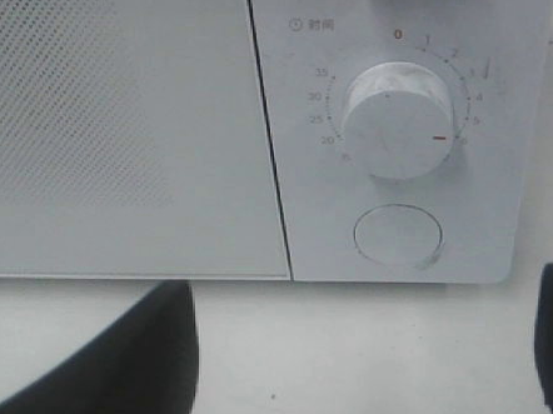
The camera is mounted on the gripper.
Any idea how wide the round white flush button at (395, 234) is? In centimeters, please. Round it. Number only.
3
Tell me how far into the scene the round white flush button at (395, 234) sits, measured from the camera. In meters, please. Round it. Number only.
0.25
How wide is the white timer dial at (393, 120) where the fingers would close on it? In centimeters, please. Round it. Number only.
3
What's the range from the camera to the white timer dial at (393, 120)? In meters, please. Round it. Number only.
0.20
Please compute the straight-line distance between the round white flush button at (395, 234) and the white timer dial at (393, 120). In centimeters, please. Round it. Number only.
7
